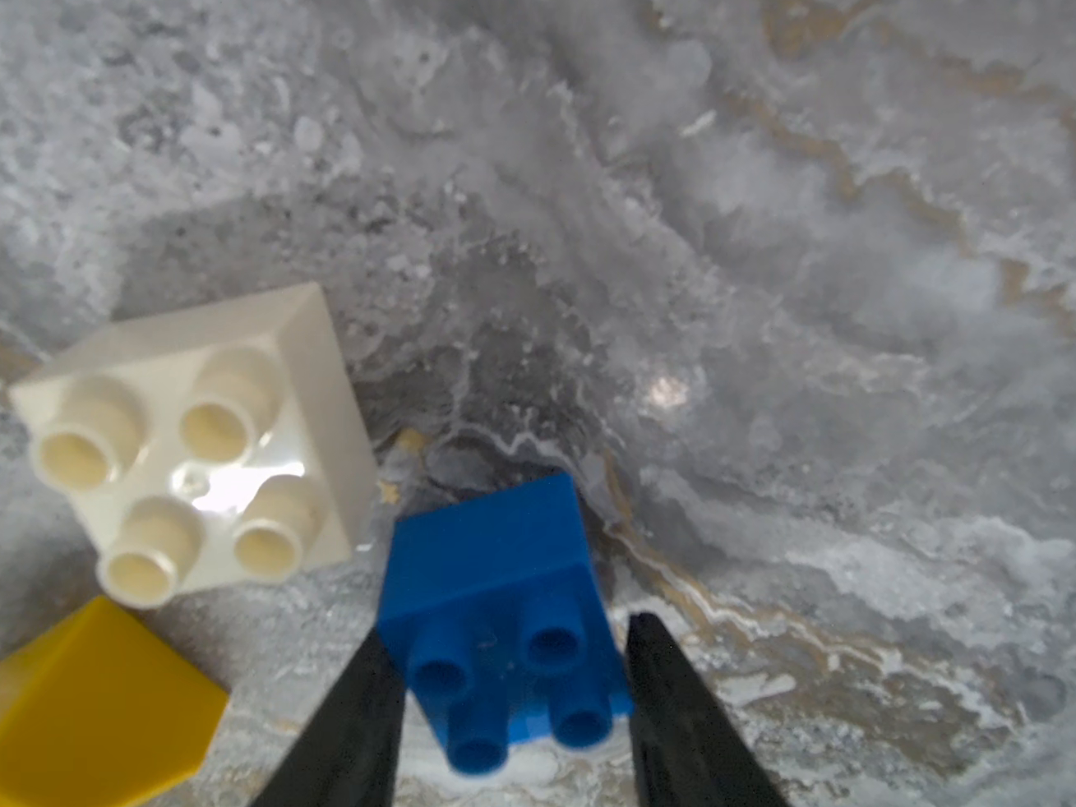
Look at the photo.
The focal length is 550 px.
### How wide is the blue brick, for grasping purposes?
A) 0.9cm B) 3.2cm C) 1.7cm D) 0.5cm
B

### depth of the blue brick
A) 8.0cm B) 4.3cm C) 2.3cm D) 1.2cm
A

